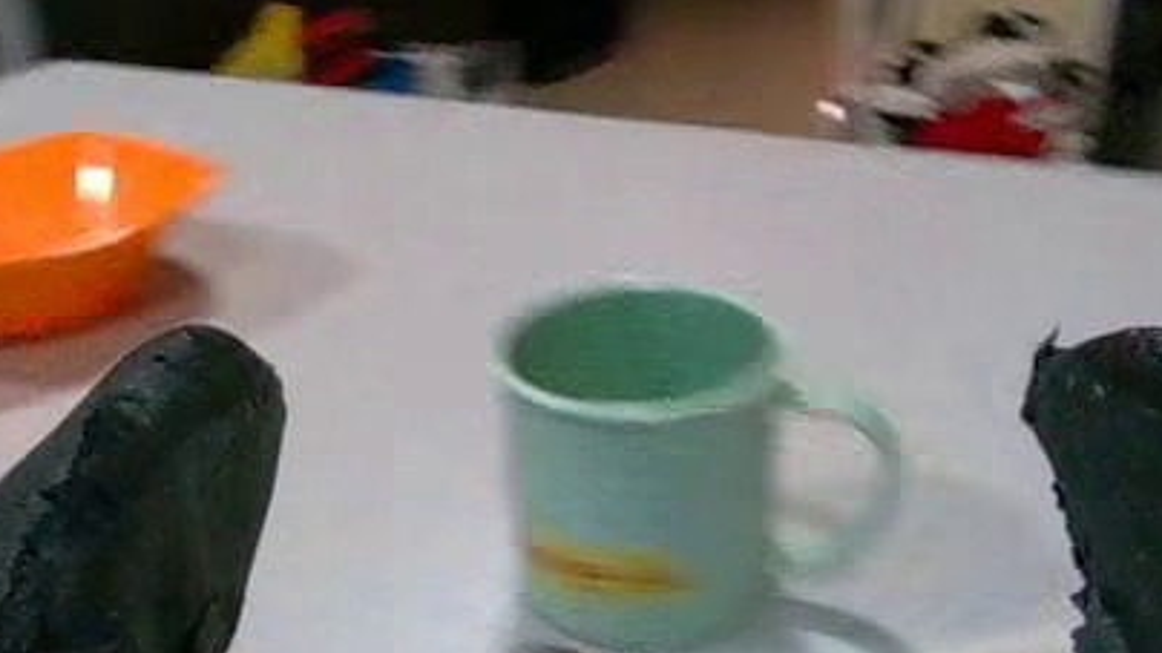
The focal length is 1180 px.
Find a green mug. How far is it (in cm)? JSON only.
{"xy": [651, 461], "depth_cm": 28.4}
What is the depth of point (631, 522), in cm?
28.7
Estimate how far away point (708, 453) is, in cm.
28.5
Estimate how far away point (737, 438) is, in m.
0.288
